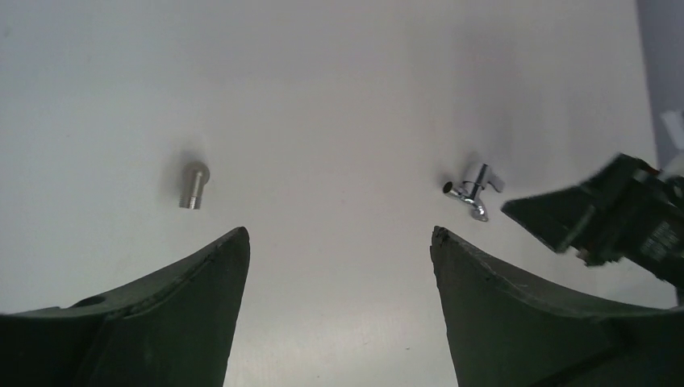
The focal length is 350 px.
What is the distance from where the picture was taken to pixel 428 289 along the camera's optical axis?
0.431 m

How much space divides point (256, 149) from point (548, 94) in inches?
17.15

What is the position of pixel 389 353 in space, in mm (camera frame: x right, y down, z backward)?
(55, 189, -410)

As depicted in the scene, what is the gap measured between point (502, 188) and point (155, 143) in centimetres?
42.8

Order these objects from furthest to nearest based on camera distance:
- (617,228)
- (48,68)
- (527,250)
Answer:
(527,250) → (48,68) → (617,228)

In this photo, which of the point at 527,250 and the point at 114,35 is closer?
the point at 114,35

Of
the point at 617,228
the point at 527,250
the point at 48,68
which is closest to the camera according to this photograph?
the point at 617,228

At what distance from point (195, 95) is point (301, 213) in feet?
0.538

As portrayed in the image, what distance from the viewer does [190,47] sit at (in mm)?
355

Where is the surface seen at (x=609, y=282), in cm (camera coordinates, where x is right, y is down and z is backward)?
(41.4, 13.7, -53.5)

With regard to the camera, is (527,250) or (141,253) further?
(527,250)

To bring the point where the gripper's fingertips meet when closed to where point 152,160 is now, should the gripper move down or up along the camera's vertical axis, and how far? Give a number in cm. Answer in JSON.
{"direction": "up", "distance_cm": 5.1}

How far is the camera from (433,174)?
441mm

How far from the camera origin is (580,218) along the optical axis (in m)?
0.309

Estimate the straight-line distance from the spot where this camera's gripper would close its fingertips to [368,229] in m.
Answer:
0.262

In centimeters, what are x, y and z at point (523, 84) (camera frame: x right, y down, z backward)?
(26.1, -16.0, -49.9)

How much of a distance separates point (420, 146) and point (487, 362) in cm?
36.7

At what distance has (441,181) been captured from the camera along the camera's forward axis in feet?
1.460

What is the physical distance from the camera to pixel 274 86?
38.1cm

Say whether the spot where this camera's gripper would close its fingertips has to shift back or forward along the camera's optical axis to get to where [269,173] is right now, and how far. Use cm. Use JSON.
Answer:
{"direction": "forward", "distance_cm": 22.5}

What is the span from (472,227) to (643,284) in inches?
13.77

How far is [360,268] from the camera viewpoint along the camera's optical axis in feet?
1.322

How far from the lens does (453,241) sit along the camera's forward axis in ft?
0.402

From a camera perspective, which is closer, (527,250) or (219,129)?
(219,129)

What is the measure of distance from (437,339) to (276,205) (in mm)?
261

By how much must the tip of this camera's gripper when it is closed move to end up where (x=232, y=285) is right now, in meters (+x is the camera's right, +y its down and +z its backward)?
(-0.039, 0.015, 0.024)

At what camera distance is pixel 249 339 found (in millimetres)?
359
